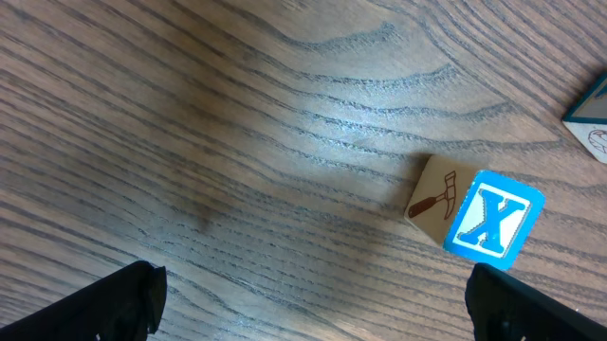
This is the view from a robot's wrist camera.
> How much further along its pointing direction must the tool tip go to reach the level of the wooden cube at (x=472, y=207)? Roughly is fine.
Approximately 2 centimeters.
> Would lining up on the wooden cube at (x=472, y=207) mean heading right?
Yes.
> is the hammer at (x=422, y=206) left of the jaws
No.
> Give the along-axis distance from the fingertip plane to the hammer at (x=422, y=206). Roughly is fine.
Approximately 3 centimeters.
